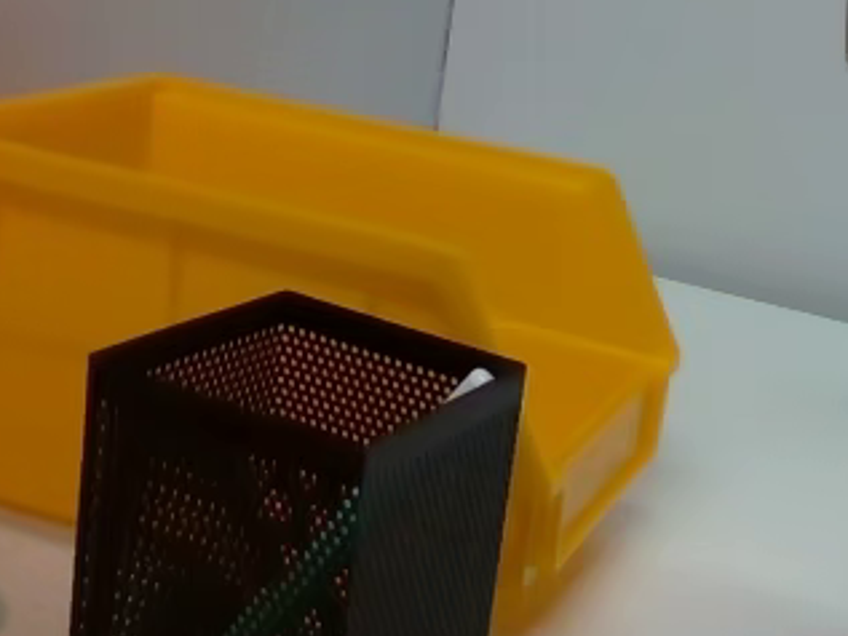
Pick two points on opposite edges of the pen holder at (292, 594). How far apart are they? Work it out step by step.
Real size: about 9.9 cm
Opposite edges: (77, 559), (489, 622)
Size in the image = sqrt((489 - 77)^2 + (622 - 559)^2) = 417 px
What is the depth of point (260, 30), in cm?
74.6
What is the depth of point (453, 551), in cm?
37.4
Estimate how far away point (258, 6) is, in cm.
73.9
